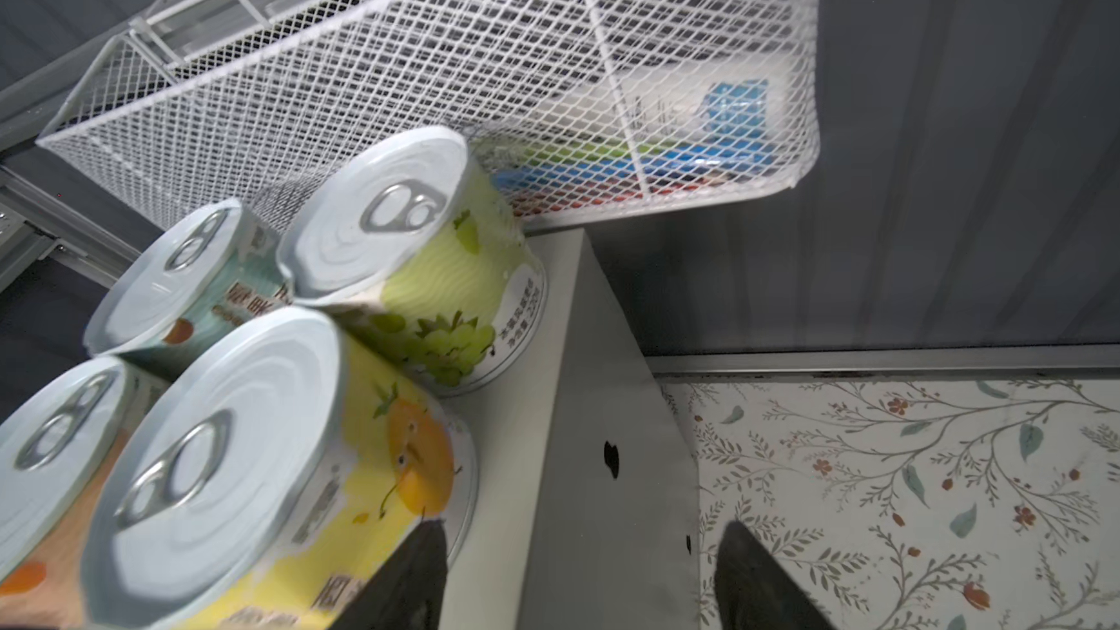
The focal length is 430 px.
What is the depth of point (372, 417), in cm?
11.4
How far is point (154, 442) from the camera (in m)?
0.121
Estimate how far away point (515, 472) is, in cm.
14.4
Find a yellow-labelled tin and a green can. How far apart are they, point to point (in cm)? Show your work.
Yellow-labelled tin: at (292, 457), depth: about 9.9 cm
Green can: at (404, 250), depth: about 12.6 cm
Difference across the image: about 4.9 cm
Depth difference = 12.6 - 9.9 = 2.7 cm
Straight-line distance = sqrt(difference across the image^2 + depth difference^2) = sqrt(4.9^2 + 2.7^2) = 5.6 cm
